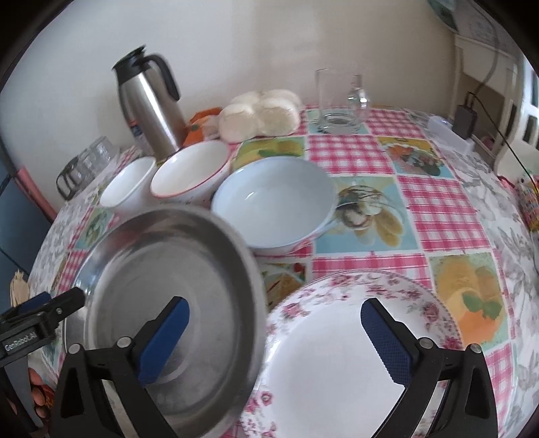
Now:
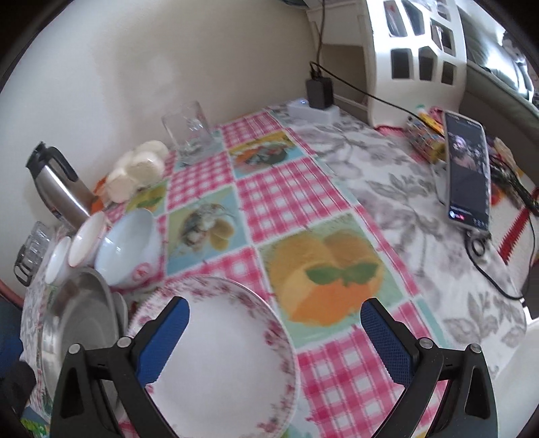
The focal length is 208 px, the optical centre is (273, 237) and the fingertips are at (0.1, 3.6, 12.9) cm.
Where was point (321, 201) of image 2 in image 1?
[472, 231]
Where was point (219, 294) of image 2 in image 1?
[400, 298]
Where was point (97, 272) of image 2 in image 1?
[216, 216]
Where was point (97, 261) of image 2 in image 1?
[215, 201]
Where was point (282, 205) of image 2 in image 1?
[444, 221]
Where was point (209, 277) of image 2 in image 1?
[399, 276]
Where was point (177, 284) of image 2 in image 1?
[358, 274]
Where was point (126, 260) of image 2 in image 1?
[262, 214]
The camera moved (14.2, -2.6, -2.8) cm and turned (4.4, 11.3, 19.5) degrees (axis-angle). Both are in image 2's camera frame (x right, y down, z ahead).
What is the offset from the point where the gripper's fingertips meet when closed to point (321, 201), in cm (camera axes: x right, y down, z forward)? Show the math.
Same point in image 1: (472, 231)
Lens distortion: too large to triangulate
Estimated depth ≈ 24.8 cm
Right of the camera ≈ 5.9 cm
Down from the camera ≈ -4.5 cm
Offset = (right, down, depth) − fingertips = (5.9, -4.5, 24.8) − (0.1, 3.6, 12.9) = (5.8, -8.1, 11.9) cm
Between the fingers? no
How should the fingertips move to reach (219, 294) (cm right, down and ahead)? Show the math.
Same point in image 1: (400, 298)
Lens distortion: too large to triangulate
Estimated depth ≈ 18.8 cm
Right of the camera ≈ -5.2 cm
Down from the camera ≈ 5.4 cm
Offset = (right, down, depth) − fingertips = (-5.2, 5.4, 18.8) − (0.1, 3.6, 12.9) = (-5.3, 1.8, 5.9) cm
Between the fingers? no
